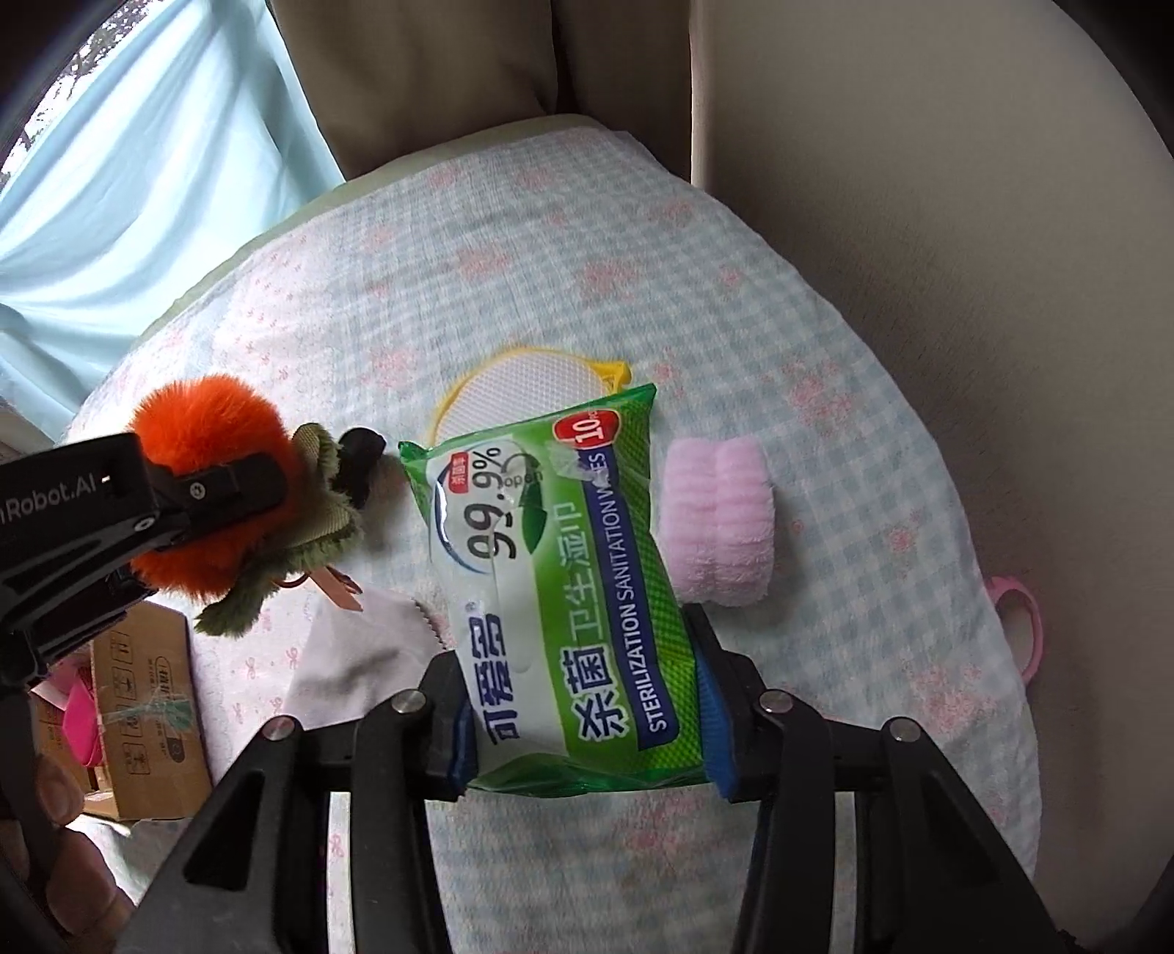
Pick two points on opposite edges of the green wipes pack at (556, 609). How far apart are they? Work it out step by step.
Real size ≈ 4.6 cm
Opposite edges: (452, 633), (668, 584)
Apparent size = √((668 - 452)² + (633 - 584)²) = 221 px
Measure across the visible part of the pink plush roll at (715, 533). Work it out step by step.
Real size ≈ 7.4 cm
Opposite edges: (715, 442), (715, 602)
Apparent size = 602 - 442 = 160 px
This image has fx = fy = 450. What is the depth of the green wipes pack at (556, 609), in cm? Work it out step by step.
Distance from the camera = focal length · real size / apparent size = 450 · 4.6 / 221 = 9.4 cm
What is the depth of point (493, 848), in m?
0.175
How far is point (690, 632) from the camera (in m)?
0.097
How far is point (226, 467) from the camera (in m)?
0.096
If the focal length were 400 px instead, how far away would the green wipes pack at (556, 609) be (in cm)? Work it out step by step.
Distance from the camera = focal length · real size / apparent size = 400 · 4.6 / 221 = 8.3 cm
